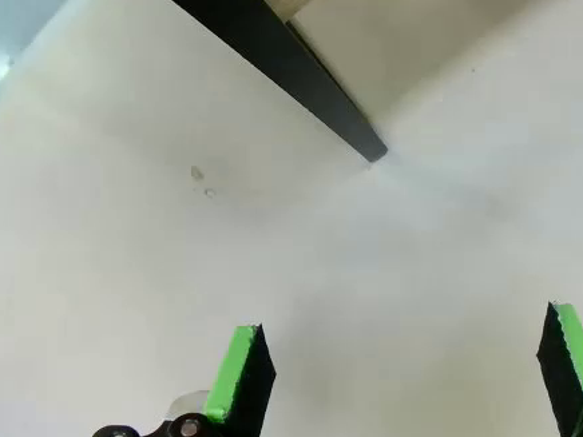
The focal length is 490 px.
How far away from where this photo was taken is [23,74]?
0.327 metres

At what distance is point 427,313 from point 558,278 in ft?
0.221

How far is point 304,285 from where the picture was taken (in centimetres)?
24.9

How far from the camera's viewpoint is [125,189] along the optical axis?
0.287 meters

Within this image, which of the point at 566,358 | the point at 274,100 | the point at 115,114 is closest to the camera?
the point at 566,358

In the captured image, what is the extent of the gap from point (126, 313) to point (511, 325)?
8.60 inches

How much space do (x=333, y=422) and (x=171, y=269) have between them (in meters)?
0.124

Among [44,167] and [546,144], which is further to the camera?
[44,167]

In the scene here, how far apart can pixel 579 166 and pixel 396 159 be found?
0.094m

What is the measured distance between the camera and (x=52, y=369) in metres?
0.302

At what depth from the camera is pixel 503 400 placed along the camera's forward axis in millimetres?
214

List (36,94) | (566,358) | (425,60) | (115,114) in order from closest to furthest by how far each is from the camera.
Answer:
(566,358) < (425,60) < (115,114) < (36,94)

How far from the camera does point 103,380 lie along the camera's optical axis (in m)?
0.288

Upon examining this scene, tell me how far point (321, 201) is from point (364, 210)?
0.023 m

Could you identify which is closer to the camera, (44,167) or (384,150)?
(384,150)

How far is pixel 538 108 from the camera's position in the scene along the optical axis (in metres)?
0.216

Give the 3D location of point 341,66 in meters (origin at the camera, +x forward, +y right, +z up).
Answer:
(0.249, 0.026, 0.081)

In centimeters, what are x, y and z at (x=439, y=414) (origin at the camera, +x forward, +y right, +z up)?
(22.4, 7.3, -10.0)

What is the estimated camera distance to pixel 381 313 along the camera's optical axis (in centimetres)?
23.6

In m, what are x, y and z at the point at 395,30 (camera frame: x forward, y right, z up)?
(0.241, 0.054, 0.101)

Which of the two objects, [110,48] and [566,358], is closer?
[566,358]

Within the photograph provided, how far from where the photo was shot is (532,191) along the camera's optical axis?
0.215 m

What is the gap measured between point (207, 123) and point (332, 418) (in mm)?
177
